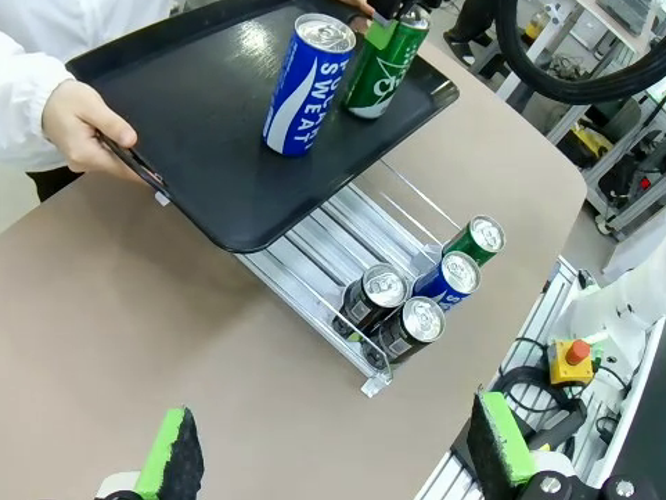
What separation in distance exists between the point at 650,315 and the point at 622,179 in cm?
168.1

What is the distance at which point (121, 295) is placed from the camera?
0.556 metres

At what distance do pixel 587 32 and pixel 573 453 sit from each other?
2.589 metres

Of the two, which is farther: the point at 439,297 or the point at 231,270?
the point at 231,270

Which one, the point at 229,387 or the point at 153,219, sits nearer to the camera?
the point at 229,387

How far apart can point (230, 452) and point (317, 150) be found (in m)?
0.341

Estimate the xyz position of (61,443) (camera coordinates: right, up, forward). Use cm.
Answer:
(-28.9, -20.7, 45.5)

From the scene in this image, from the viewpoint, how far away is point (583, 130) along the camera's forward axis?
2.138m

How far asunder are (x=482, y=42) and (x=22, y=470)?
103.78 inches

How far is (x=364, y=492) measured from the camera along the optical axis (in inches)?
21.20

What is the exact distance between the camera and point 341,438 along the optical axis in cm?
56.2

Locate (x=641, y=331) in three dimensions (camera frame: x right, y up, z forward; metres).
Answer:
(0.593, -0.147, 0.826)

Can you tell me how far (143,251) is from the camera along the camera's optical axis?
59.1 centimetres

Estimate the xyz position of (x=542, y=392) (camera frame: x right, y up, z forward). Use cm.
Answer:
(39.6, -26.1, 86.1)

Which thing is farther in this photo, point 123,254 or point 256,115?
point 123,254

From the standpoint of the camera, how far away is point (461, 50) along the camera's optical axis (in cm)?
241.1

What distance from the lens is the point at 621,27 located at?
4.454ft

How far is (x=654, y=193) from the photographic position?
2013 mm

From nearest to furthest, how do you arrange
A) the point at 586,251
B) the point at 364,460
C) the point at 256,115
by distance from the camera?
the point at 256,115 → the point at 364,460 → the point at 586,251

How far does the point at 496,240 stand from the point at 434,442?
0.264m

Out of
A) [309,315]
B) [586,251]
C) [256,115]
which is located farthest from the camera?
[586,251]

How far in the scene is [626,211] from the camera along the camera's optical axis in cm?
214.1

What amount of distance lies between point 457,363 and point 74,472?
50.1 cm
